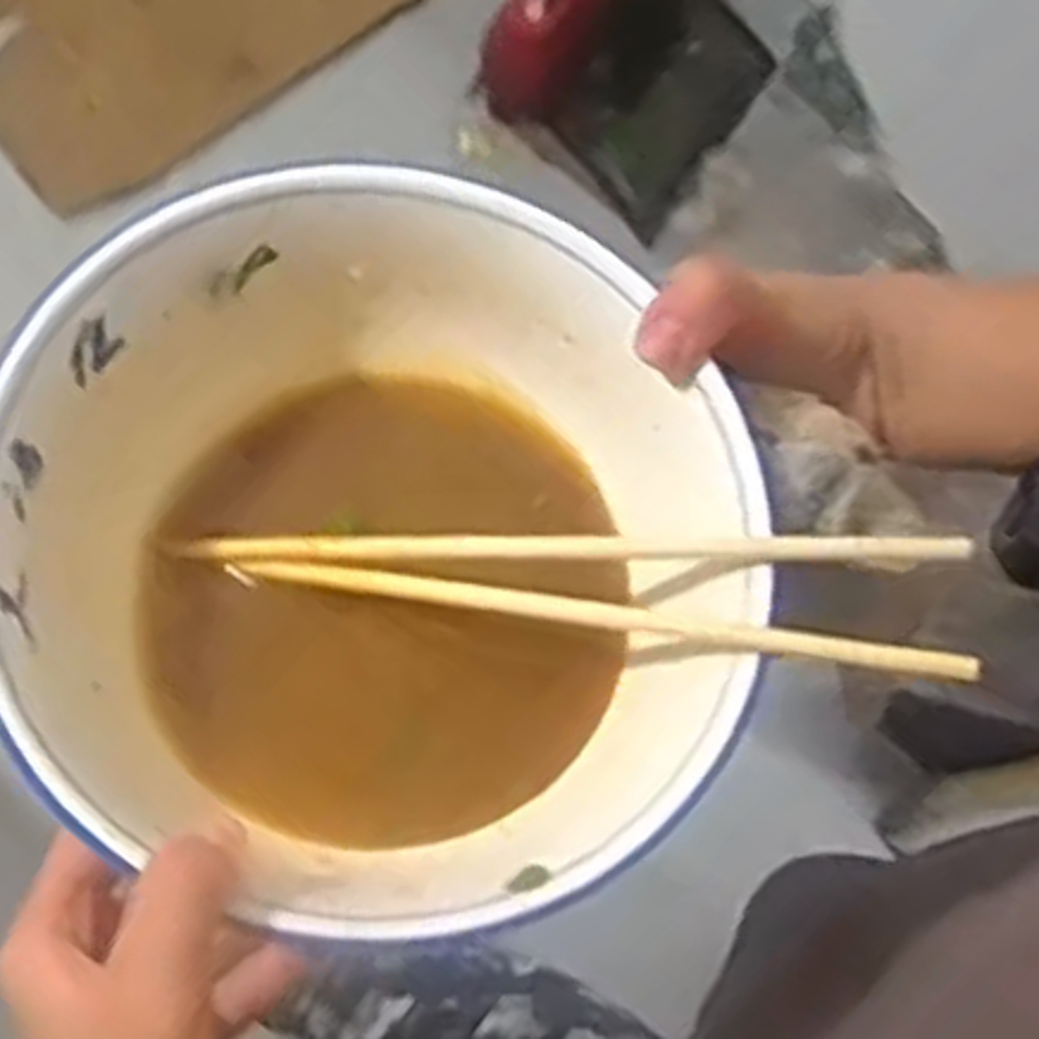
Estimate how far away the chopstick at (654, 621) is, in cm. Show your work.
Edges: (236, 562), (981, 671)
Actual size: about 20.3 cm
Size in pixels = sqrt((981 - 236)^2 + (671 - 562)^2) = 753 px
Focal length: about 1510 px
Distance from the camera = focal length * actual size / size in pixels = 1510 * 20.3 / 753 = 40.7 cm
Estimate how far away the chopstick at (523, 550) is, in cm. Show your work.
Edges: (167, 545), (975, 545)
Actual size: about 22.4 cm
Size in pixels = 975 - 167 = 808 px
Distance from the camera = focal length * actual size / size in pixels = 1510 * 22.4 / 808 = 41.9 cm
